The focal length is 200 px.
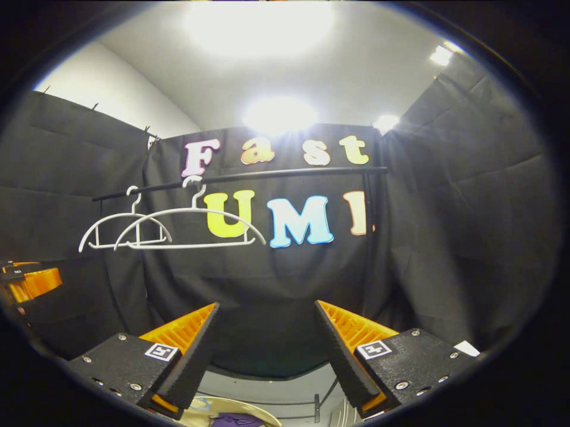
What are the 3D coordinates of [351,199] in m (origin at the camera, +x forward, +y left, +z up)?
(1.112, -0.409, 0.097)

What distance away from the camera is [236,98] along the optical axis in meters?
2.138

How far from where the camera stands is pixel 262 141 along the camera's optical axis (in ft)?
4.125

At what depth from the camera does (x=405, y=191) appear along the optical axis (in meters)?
0.949

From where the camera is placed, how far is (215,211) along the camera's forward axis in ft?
1.510

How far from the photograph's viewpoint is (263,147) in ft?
4.083

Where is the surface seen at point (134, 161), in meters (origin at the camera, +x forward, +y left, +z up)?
(1.018, 1.084, 0.452)

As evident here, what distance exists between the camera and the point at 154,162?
3.762ft

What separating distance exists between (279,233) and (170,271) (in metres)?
0.731

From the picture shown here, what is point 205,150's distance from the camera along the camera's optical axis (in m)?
1.219

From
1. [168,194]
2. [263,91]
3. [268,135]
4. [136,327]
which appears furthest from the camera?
[263,91]

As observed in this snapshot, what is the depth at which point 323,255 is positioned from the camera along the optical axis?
3.310 ft

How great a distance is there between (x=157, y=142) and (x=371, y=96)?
2.753 metres

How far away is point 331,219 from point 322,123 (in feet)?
2.836

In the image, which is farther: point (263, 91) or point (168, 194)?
point (263, 91)

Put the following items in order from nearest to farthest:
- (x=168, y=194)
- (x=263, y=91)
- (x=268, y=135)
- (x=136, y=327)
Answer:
(x=136, y=327) → (x=168, y=194) → (x=268, y=135) → (x=263, y=91)

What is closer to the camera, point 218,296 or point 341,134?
point 218,296

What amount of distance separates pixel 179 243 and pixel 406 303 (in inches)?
53.27

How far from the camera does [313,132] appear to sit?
1.285 meters

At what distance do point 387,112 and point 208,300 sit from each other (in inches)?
140.34

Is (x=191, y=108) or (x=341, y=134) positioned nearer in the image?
(x=341, y=134)

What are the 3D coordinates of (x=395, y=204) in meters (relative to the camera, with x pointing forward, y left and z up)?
(1.035, -0.687, 0.063)

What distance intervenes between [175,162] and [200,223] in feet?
1.893
